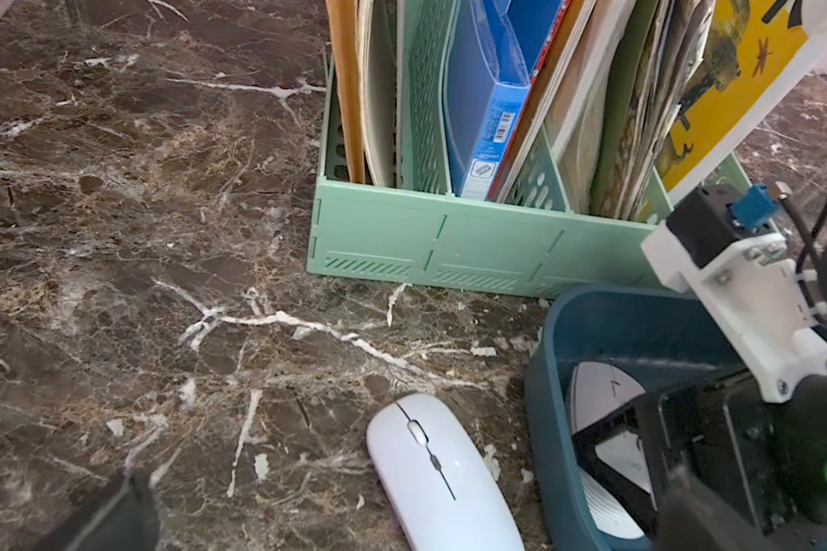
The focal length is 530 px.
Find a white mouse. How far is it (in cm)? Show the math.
Position in the image: (431, 471)
Endpoints: (404, 529), (497, 486)
Apparent span = √((497 − 404)² + (529 − 486)²) = 102 px
True span ≈ 5.5 cm
Distance = focal length × true span ÷ apparent span = 530 × 5.5 ÷ 102 = 28.6 cm
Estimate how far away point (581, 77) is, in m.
0.335
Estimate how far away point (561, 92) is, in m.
0.360
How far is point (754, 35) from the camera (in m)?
0.369
